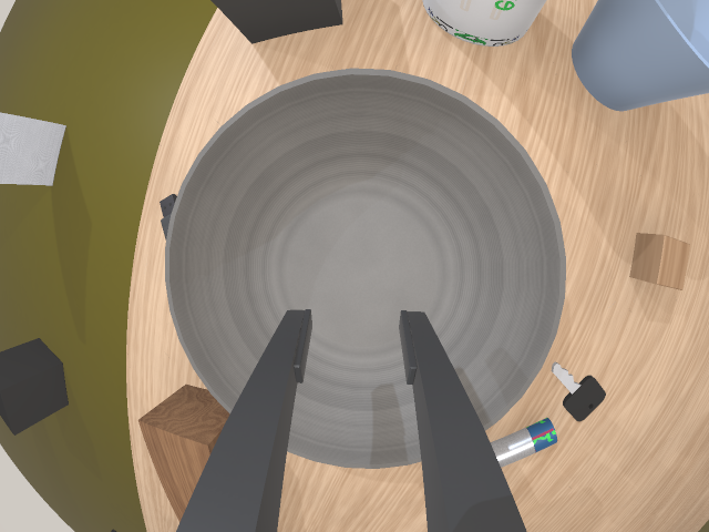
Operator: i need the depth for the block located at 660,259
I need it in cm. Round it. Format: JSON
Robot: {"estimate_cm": 11}
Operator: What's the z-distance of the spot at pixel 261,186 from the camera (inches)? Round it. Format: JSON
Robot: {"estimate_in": 6}
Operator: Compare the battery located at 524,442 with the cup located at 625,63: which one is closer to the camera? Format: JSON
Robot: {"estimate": "cup"}
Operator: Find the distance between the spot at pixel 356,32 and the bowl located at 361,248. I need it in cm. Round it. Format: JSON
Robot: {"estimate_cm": 13}
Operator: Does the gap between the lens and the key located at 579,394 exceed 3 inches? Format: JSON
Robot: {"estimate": true}
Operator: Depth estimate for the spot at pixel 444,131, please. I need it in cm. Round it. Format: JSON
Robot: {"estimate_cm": 12}
